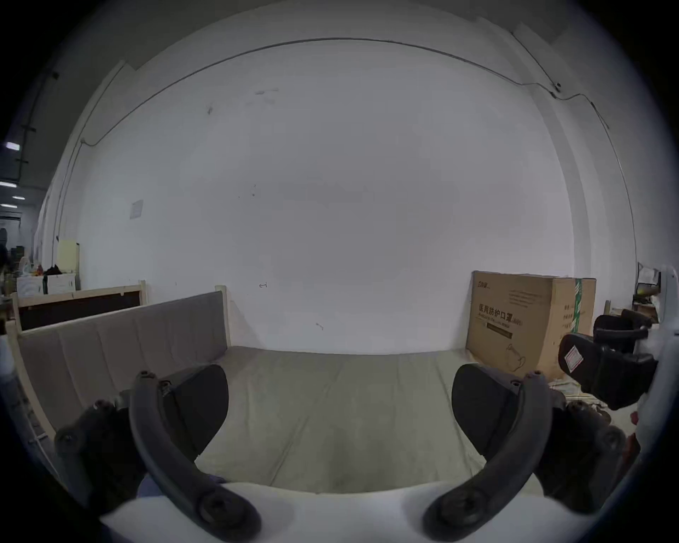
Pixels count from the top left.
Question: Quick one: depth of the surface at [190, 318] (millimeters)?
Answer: 764 millimeters

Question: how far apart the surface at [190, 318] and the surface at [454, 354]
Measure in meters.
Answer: 1.432 meters

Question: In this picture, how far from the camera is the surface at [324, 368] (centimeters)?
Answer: 91.9 centimeters

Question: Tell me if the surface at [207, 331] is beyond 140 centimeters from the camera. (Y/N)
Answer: N

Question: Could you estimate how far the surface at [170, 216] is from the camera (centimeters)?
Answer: 111.4 centimeters

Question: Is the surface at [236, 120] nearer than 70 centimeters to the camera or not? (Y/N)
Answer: N

